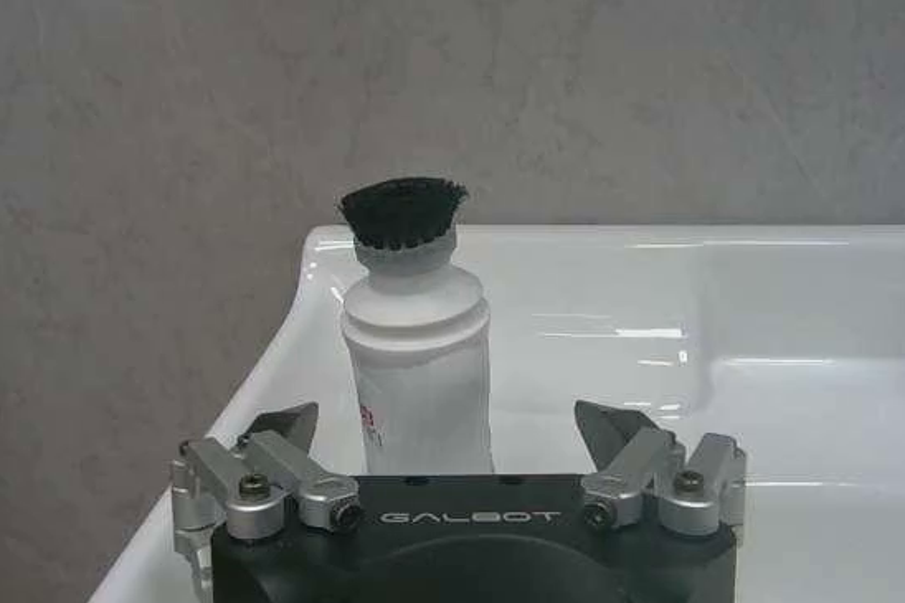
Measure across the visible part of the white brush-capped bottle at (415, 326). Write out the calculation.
Physical size ≈ 3.7 cm
Opposite edges: (342, 328), (487, 325)
Apparent size = √((487 − 342)² + (328 − 325)²) = 145 px
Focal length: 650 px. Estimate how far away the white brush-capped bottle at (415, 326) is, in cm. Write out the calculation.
Depth = focal length × physical size / apparent size = 650 × 3.7 / 145 = 16.6 cm
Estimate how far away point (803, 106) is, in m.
0.328
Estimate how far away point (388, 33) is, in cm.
34.4
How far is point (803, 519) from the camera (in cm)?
27.3
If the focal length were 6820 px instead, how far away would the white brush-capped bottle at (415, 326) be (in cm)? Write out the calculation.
Depth = focal length × physical size / apparent size = 6820 × 3.7 / 145 = 174.0 cm
